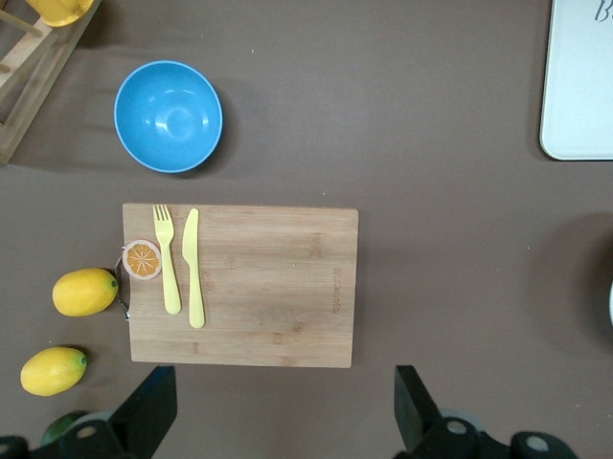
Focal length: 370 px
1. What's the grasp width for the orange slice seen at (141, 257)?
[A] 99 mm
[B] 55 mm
B
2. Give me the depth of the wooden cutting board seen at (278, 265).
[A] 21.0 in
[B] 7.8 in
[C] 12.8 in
A
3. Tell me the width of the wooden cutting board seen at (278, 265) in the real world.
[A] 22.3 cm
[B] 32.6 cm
B
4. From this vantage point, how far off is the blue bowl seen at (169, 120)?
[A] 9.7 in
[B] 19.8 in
B
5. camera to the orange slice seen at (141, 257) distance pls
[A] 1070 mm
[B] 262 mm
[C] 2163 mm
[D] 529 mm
D
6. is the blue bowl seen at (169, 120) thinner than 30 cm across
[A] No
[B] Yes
B
